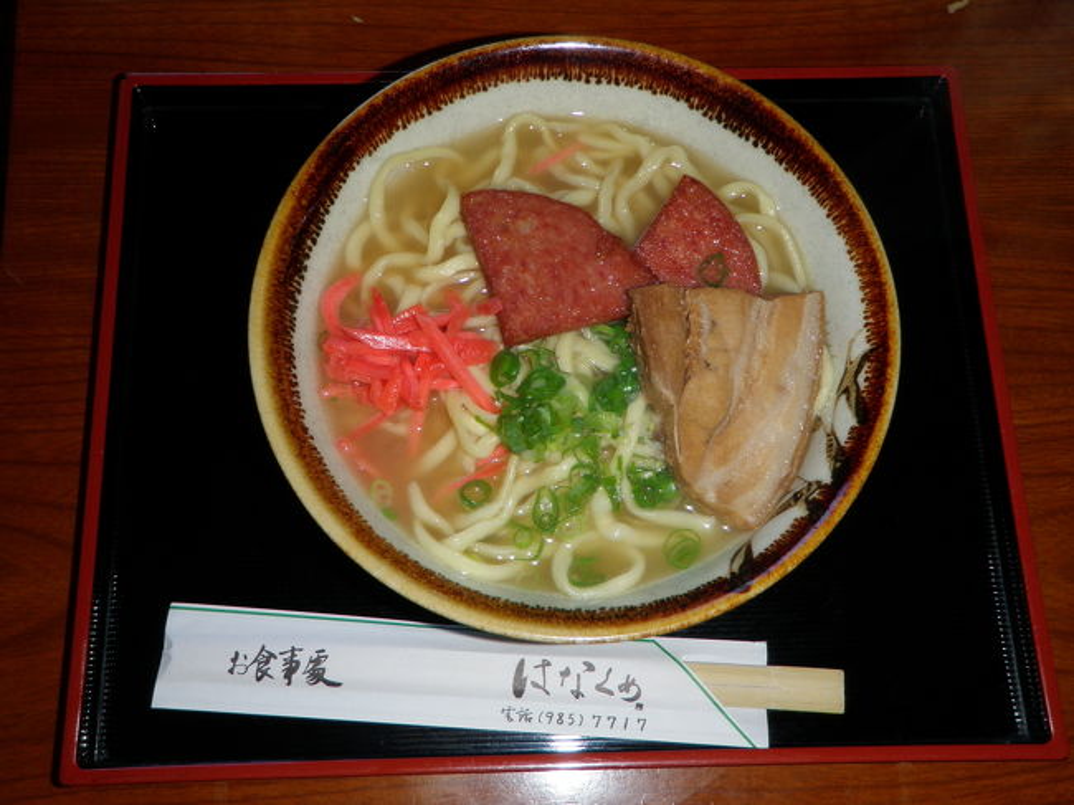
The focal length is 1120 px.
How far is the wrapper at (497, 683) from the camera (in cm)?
35.8
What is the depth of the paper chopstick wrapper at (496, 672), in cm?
35.8
